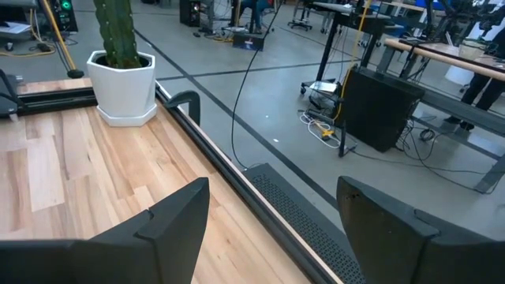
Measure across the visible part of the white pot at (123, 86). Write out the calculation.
True span: about 12.4 cm
Edges: (93, 88), (153, 87)
Span in pixels = sqrt((153 - 93)^2 + (88 - 87)^2) = 60 px
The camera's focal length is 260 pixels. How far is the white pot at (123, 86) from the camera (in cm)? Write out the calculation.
Depth = focal length * true span / span in pixels = 260 * 12.4 / 60 = 53.7 cm
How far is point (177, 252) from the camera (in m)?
0.070
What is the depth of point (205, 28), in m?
4.825
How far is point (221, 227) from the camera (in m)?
0.404
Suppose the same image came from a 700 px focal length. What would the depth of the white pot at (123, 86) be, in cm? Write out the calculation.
Depth = focal length * true span / span in pixels = 700 * 12.4 / 60 = 144.7 cm
